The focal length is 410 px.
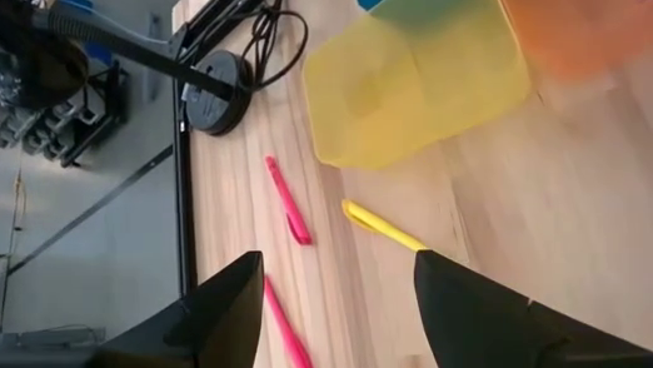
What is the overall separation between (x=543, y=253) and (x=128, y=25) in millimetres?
3337

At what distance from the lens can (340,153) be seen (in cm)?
41.3

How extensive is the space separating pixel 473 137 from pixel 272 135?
263 millimetres

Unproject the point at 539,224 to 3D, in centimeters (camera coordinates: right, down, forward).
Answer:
(16.2, 3.1, 31.4)

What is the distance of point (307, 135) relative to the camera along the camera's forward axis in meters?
0.491

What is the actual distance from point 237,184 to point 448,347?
1.622 ft

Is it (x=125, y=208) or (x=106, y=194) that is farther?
(x=106, y=194)

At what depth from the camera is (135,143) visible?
9.134ft

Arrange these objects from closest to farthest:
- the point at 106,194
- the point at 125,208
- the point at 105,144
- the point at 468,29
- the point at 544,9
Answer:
the point at 544,9, the point at 468,29, the point at 125,208, the point at 106,194, the point at 105,144

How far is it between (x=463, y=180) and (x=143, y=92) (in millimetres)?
2975

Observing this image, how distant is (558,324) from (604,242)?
26.9cm

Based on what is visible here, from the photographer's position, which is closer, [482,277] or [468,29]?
[482,277]

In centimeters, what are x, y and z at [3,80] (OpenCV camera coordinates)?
(-40.4, -12.9, 48.7)

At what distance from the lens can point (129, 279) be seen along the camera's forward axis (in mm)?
2438

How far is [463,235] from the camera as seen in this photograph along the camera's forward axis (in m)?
0.347

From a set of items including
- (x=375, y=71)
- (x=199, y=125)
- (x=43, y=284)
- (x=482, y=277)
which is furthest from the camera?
(x=43, y=284)

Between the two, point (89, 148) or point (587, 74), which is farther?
point (89, 148)

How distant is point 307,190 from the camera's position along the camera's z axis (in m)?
0.472

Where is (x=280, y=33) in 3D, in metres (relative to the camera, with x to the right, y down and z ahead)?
(-0.064, -0.206, 0.561)

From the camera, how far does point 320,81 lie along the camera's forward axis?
0.432 metres

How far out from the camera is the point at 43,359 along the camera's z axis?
1.31 inches

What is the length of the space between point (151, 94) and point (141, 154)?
433 mm

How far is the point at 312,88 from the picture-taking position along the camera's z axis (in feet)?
1.373
